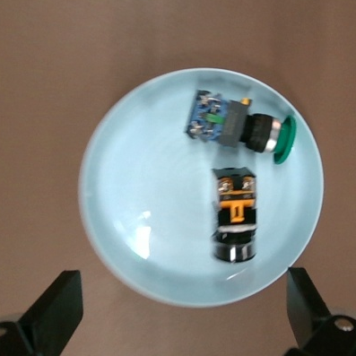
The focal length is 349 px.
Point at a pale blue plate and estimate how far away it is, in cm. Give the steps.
Location: (125, 221)
Endpoints: (79, 187), (323, 187)
Size in the image = 323 − 79 = 244 px
Real size ≈ 18.5 cm
Depth = focal length × real size ÷ size in the image = 349 × 18.5 ÷ 244 = 26.5 cm
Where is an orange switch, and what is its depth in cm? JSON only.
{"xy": [235, 227], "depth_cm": 25.4}
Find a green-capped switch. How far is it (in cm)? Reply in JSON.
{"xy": [242, 126], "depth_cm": 25.2}
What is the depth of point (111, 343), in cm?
29.1
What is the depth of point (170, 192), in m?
0.28
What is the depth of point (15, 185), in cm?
26.9
